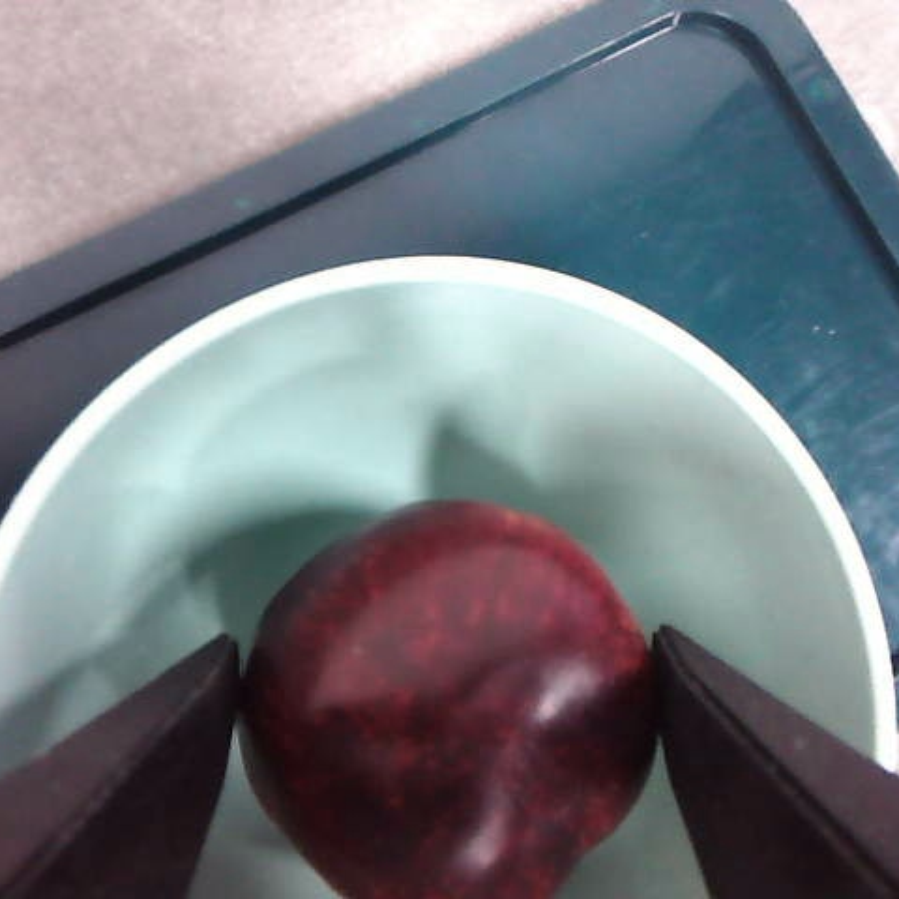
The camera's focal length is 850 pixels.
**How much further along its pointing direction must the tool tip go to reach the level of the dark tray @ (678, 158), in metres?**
Close to 0.093 metres.

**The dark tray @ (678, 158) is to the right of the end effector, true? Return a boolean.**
true

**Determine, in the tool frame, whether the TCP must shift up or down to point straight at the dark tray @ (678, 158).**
Move up.

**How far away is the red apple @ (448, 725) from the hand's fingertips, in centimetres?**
That's about 2.3 centimetres.

